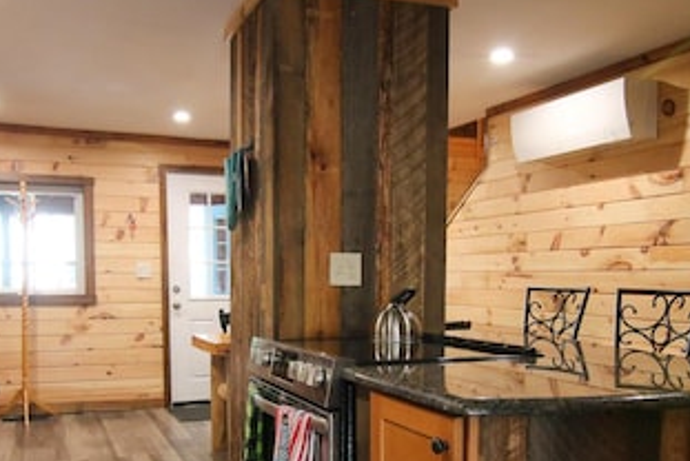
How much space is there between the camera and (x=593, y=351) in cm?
230

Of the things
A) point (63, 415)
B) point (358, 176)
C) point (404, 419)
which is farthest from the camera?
point (63, 415)

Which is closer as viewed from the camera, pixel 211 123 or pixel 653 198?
pixel 653 198

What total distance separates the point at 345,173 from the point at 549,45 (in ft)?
5.20

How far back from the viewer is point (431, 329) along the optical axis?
2.98m

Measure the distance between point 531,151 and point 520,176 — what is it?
381 millimetres

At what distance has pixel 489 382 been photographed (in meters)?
1.57

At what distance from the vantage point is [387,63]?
299 centimetres

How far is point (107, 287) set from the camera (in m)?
5.77

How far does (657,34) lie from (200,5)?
7.34ft

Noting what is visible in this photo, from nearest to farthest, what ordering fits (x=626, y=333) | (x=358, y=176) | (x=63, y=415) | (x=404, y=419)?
(x=404, y=419) → (x=358, y=176) → (x=626, y=333) → (x=63, y=415)

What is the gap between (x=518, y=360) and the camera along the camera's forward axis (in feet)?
6.57

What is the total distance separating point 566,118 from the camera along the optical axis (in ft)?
13.6

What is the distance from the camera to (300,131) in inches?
111

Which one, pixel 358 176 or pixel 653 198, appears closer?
pixel 358 176

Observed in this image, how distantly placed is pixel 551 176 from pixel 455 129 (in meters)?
1.41

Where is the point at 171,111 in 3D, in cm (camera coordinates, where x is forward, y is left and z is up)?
(518, 126, 85)

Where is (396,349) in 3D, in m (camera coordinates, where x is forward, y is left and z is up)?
(2.28, -0.17, -0.39)

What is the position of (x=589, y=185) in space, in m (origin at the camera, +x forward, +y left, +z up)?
(4.21, -1.42, 0.25)

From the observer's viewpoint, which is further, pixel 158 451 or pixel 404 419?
pixel 158 451

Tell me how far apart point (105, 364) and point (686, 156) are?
14.8 ft

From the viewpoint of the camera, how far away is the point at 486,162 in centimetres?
511

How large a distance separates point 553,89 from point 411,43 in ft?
6.19
